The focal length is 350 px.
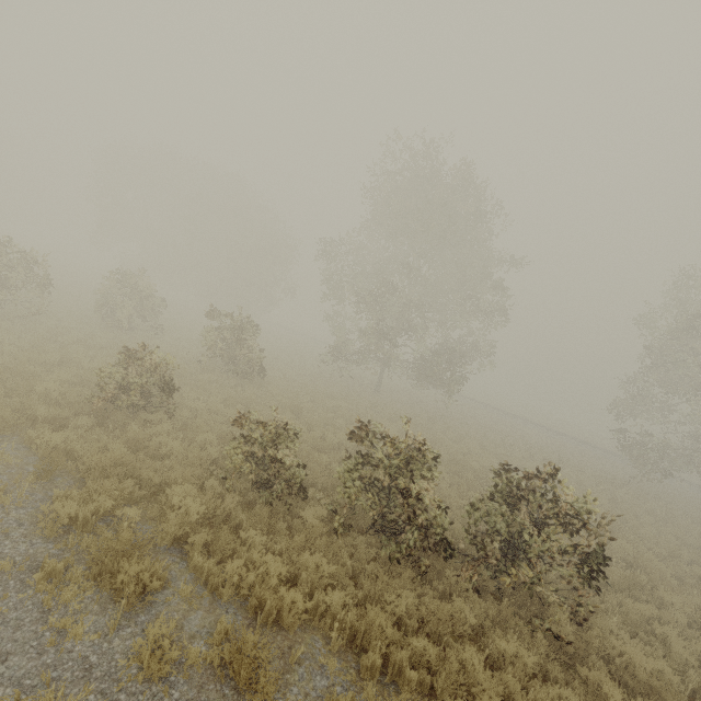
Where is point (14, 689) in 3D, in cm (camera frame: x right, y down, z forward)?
(-330, 334, 345)

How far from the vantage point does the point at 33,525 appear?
5.54 meters

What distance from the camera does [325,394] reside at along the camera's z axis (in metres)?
20.2

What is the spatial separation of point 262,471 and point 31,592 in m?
4.04

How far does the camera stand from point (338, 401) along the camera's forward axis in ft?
66.1

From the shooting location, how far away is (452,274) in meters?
25.3

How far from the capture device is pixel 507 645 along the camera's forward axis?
589 centimetres

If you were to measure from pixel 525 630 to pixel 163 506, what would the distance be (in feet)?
23.4

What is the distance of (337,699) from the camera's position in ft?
14.0

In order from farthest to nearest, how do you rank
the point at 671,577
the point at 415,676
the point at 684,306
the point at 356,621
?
1. the point at 684,306
2. the point at 671,577
3. the point at 356,621
4. the point at 415,676

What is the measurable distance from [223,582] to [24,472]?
14.6 feet

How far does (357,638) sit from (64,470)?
254 inches

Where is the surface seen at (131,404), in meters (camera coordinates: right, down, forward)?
(-6.38, 1.58, 10.23)

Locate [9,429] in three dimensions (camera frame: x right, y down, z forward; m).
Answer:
(-7.36, 1.71, 7.56)

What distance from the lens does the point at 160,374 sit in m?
9.59

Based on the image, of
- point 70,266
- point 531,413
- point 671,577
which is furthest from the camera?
point 531,413

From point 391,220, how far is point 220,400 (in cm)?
1592

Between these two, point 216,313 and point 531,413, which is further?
point 531,413

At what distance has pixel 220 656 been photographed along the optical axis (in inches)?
179

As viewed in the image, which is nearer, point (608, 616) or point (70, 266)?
point (608, 616)

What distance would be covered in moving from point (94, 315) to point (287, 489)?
54.1ft

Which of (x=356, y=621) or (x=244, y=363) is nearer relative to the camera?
(x=356, y=621)

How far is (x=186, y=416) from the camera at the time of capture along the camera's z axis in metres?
11.6
